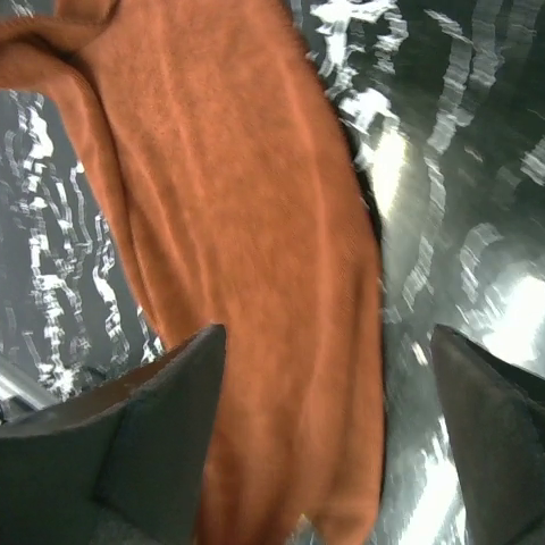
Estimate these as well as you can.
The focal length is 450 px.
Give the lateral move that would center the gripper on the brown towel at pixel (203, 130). 8.3 centimeters left
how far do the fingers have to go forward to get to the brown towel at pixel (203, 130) 18.3 centimeters
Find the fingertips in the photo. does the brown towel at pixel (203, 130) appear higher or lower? higher
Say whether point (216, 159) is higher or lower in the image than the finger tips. higher
